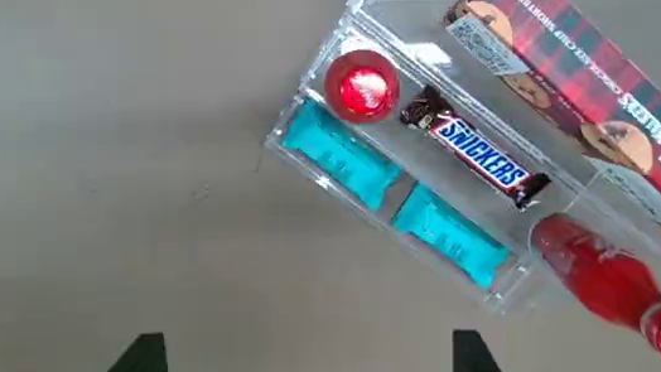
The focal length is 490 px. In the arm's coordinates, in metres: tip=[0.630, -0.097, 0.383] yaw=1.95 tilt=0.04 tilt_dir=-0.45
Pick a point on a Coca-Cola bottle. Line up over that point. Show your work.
Coca-Cola bottle: pixel (363, 91)
Where the gripper would land: (344, 167)
Offset right in the picture ≈ 0.017 m
Offset up in the picture ≈ 0.076 m
Picture right, in the arm's axes = (cos(yaw), sin(yaw)) = (cos(1.95), sin(1.95)) = (-0.370, 0.929)
Picture up, in the arm's axes = (-sin(yaw), cos(yaw)) = (-0.929, -0.370)
Move = offset right × picture right + offset up × picture up = 0.017 × (-0.370, 0.929) + 0.076 × (-0.929, -0.370) = (-0.077, -0.012) m
New position = tip + move = (0.630, -0.097) + (-0.077, -0.012) = (0.553, -0.109) m
Length of the move = √((-0.077)² + (-0.012)²) = 0.078 m
Lined up before moving (within 0.02 m)? 0.078 ≥ 0.02, so no
